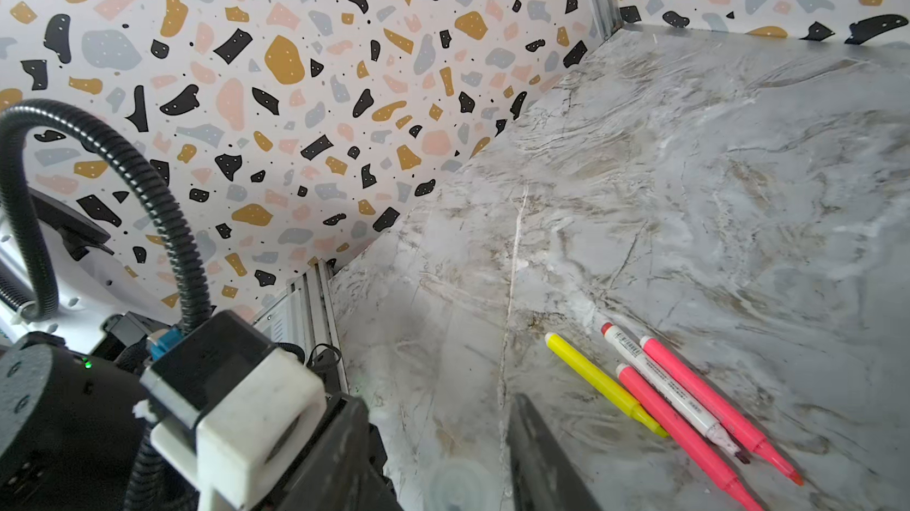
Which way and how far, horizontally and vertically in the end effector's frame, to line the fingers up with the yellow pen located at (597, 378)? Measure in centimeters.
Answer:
The gripper should go 14.8 cm right and 19.6 cm down.
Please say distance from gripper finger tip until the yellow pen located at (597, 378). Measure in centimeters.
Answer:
Estimated at 29.9 cm.
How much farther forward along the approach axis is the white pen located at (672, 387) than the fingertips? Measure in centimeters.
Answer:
Looks like 14.1 cm.
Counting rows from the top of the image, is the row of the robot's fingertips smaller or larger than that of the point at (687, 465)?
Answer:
The row number is smaller for the robot's fingertips.
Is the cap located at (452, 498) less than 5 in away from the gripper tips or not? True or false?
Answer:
False.
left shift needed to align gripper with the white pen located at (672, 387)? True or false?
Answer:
False.
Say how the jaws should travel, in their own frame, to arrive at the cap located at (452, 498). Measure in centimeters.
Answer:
The fingertips will meet the cap located at (452, 498) after a gripper-frame move of 1.6 cm right, 29.9 cm down and 13.1 cm forward.
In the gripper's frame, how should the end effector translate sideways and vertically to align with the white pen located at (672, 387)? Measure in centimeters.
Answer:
In gripper coordinates, pointing the fingers straight at the white pen located at (672, 387) calls for a shift of 19.4 cm right and 17.2 cm down.
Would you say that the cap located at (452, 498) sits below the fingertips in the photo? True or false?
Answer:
True.
